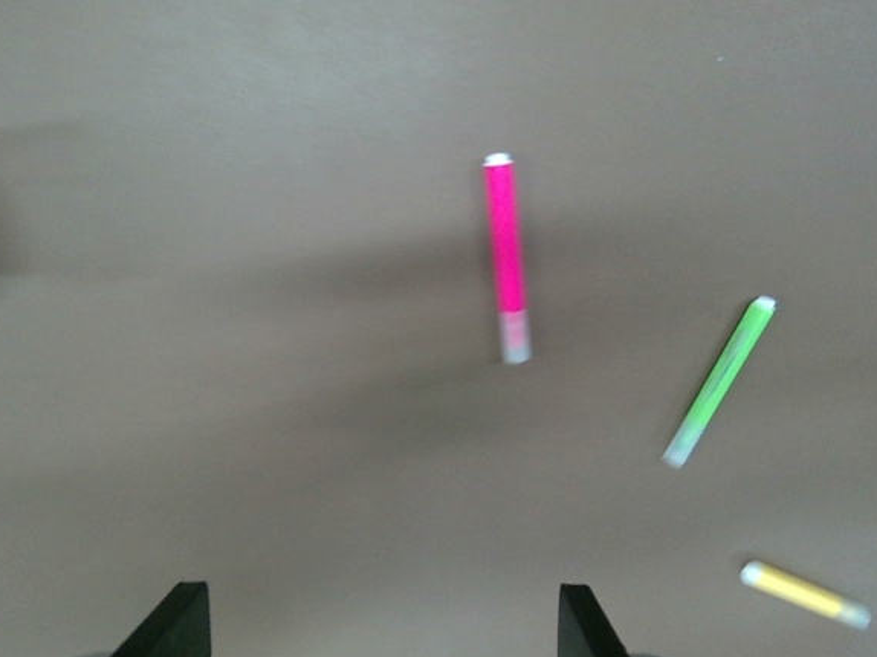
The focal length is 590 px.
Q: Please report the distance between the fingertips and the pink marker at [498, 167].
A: Around 275 millimeters, I'd say.
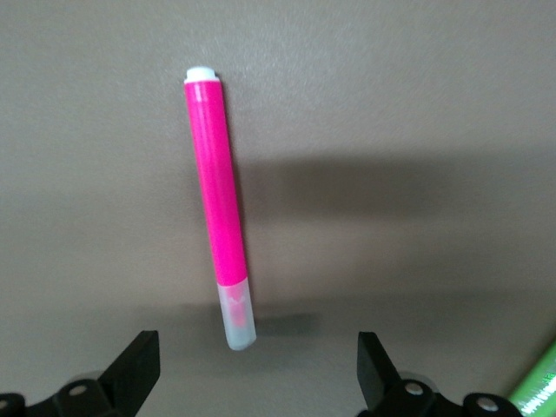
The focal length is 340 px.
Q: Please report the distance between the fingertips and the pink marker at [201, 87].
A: Around 119 millimeters, I'd say.
